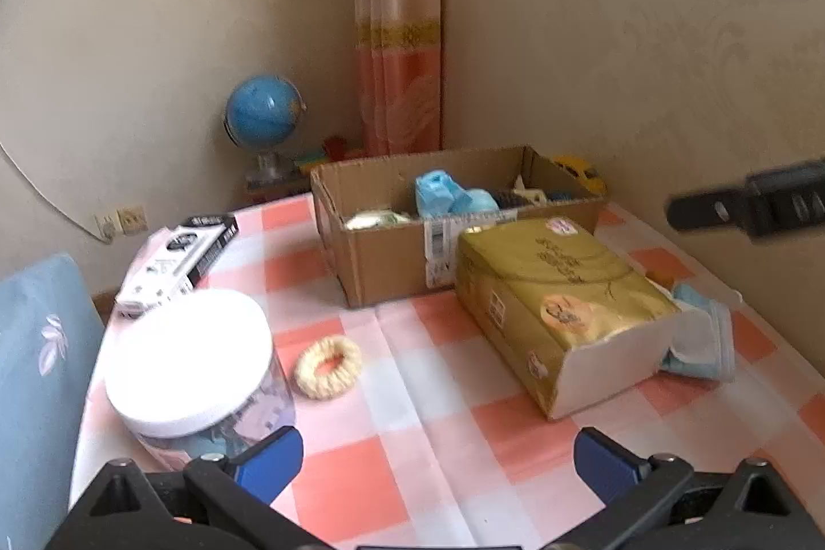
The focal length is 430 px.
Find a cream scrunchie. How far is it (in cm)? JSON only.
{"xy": [328, 367], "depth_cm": 27.7}
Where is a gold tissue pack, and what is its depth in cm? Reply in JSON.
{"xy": [563, 301], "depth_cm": 23.2}
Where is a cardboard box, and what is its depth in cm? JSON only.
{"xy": [387, 255], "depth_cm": 29.6}
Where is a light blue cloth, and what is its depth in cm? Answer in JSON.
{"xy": [723, 339], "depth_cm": 25.6}
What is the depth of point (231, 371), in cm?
18.2
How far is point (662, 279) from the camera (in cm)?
34.2
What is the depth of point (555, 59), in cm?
50.3
